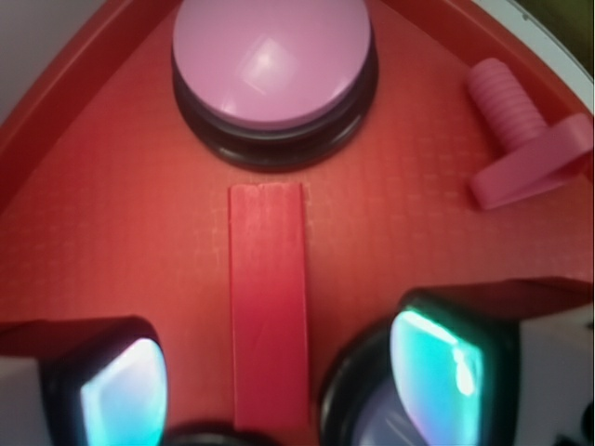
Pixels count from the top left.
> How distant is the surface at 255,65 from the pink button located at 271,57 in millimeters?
Roughly 6 mm.
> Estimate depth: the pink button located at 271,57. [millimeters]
Roughly 101 mm.
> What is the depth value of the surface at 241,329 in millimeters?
Roughly 113 mm.
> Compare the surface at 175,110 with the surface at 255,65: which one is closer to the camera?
The surface at 255,65.
